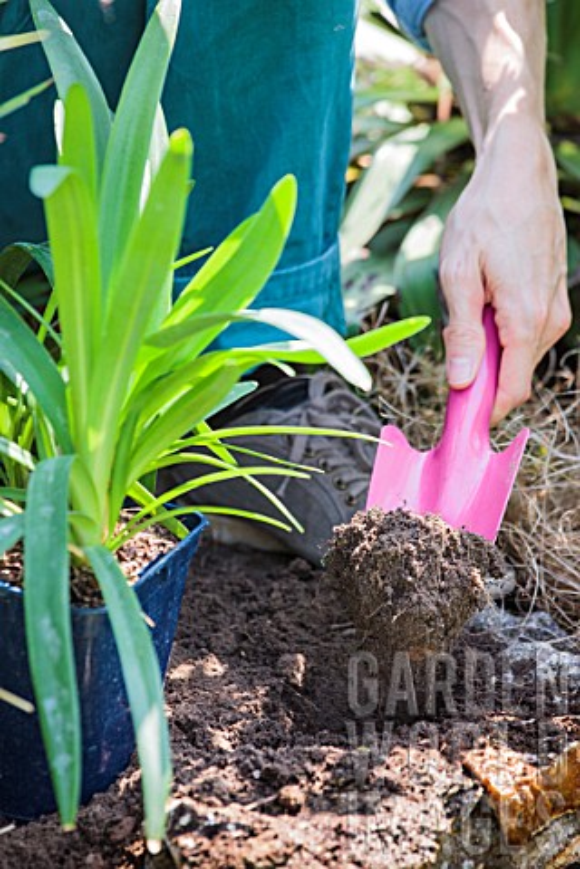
1. Check whether the clump of dirt seen at (410, 580) measures more than 150 mm from side to side.
No
2. How about the trowel handle, does it exceed 60 mm across?
No
3. Ignore everything else; how wide is the shoe? Tell me briefly.
Around 108 mm across.
4. Can I get the width of the pink trowel? Answer in a sentence.
It measures about 83 mm.
